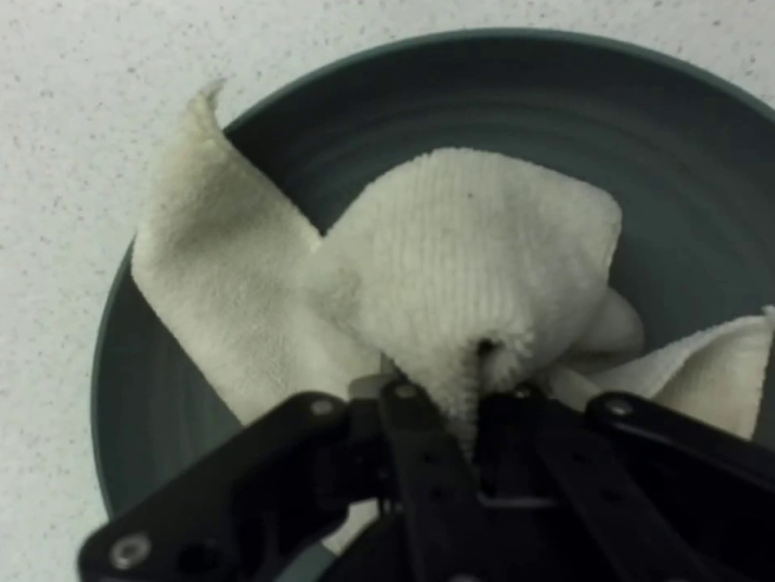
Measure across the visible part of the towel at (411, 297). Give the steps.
Real size: about 18.8 cm
Endpoints: (137, 232), (762, 382)
Size in pixels = sqrt((762 - 137)^2 + (382 - 232)^2) = 643 px
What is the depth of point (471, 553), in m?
0.075
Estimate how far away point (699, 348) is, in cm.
16.9
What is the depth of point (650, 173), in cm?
18.7
